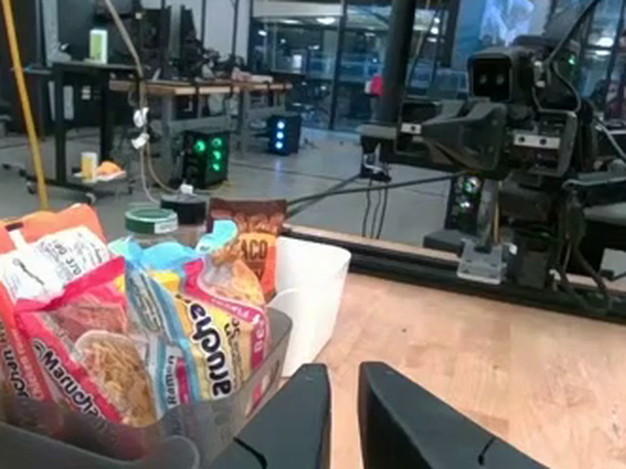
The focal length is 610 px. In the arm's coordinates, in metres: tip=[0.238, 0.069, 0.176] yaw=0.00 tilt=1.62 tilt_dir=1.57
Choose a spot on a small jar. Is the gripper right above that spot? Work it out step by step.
Small jar: pixel (151, 223)
Where the gripper would land: below the image
Error right in the image ≈ -0.113 m
Error up in the image ≈ 0.399 m
Image right, in the arm's axes = (cos(yaw), sin(yaw)) = (cos(0.00), sin(0.00)) = (1.000, 0.000)
Image up, in the arm's axes = (-sin(yaw), cos(yaw)) = (0.000, 1.000)
Move = error right * image right + error up * image up = -0.113 * (1.000, 0.000) + 0.399 * (0.000, 1.000) = (-0.113, 0.399) m
Target = tip + move = (0.238, 0.069) + (-0.113, 0.399) = (0.125, 0.468) m
Distance to move = sqrt((-0.113)^2 + 0.399^2) = 0.415 m
Lined up (within 0.02 m)? 0.415 >= 0.02, so no
